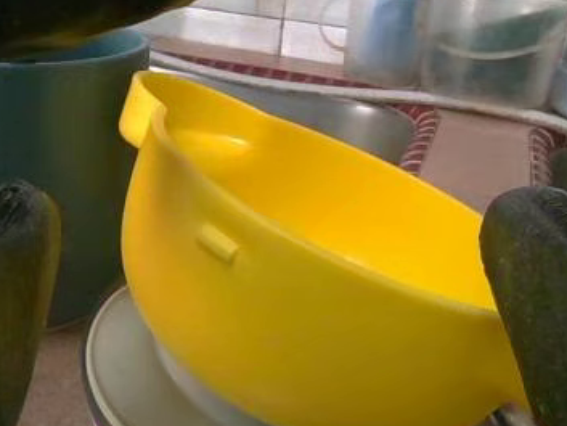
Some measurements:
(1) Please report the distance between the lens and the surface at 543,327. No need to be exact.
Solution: 9 centimetres.
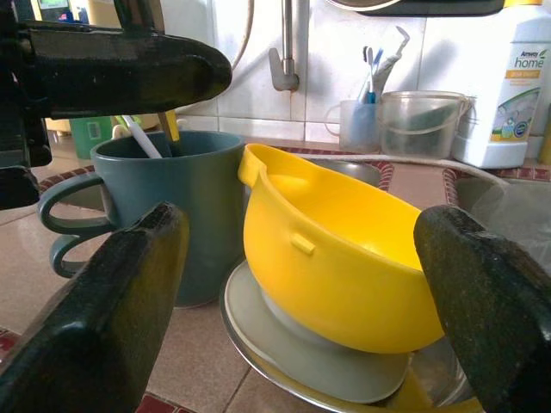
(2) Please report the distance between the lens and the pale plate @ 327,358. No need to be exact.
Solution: 14 centimetres.
